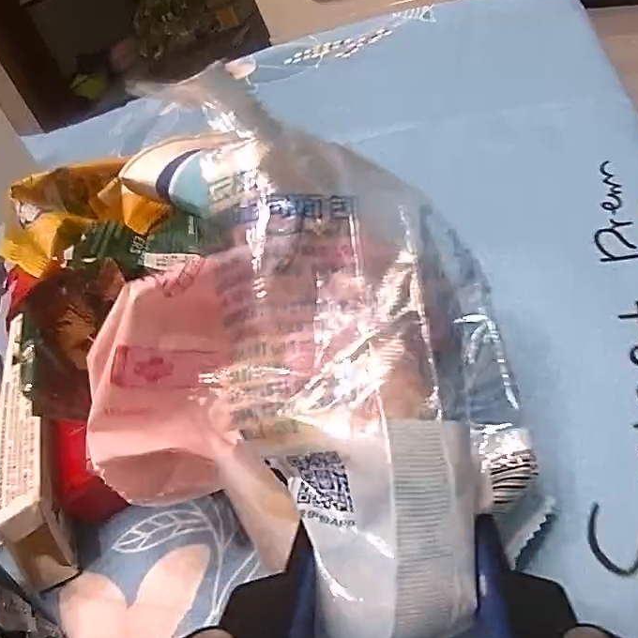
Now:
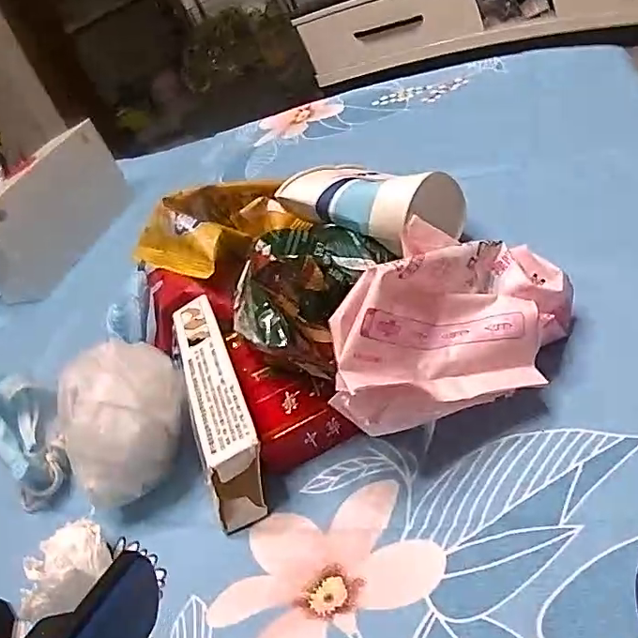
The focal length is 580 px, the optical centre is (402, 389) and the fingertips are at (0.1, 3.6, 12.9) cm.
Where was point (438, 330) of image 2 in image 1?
[235, 362]
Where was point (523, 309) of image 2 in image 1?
[359, 324]
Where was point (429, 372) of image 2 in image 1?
[222, 421]
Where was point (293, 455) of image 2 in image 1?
[103, 504]
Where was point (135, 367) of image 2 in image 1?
out of view
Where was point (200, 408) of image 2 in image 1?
[1, 449]
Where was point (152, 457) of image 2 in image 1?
out of view
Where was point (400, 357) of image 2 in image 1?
[179, 405]
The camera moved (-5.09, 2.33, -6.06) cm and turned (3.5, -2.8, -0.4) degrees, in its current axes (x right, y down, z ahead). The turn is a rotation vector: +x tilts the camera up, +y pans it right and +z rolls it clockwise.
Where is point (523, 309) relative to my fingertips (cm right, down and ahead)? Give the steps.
Same point in image 1: (359, 324)
Lens distortion: small
Corrected for the turn = (359, 324) rotated by (-3.5, 2.8, 0.4) degrees = (388, 360)
Parallax in x = 388 - 523 = -135 px
Pixels from centre = 388 - 402 = -14 px
Depth = (focal length * move right - pixels from centre * move ahead) / parallax = (580 * (-5.09) - (-14) * (-6.06)) / (-135) = (-2952.2 - 84.84) / (-135) = -3037.04 / (-135) = 22.5 cm
Right of the camera = (x - centre x) * depth / focal length = (523 - 402) * 22.5 / 580 = 4.7 cm
Down from the camera = (y - centre y) * depth / focal length = (309 - 389) * 22.5 / 580 = -3.1 cm
Offset = (right, down, depth) - fingertips = (4.7, -3.1, 22.5) - (0.1, 3.6, 12.9) = (4.6, -6.7, 9.6) cm
Is that point where the fingertips would close? no
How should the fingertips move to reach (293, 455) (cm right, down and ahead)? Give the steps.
Same point in image 1: (103, 504)
Lens distortion: too large to triangulate
Estimated depth: about 24.6 cm
Right of the camera = (x - centre x) * depth / focal length = (293 - 402) * 24.6 / 580 = -4.6 cm
Down from the camera = (y - centre y) * depth / focal length = (455 - 389) * 24.6 / 580 = 2.8 cm
Offset = (right, down, depth) - fingertips = (-4.6, 2.8, 24.6) - (0.1, 3.6, 12.9) = (-4.7, -0.8, 11.7) cm
Is that point where the fingertips would close? no
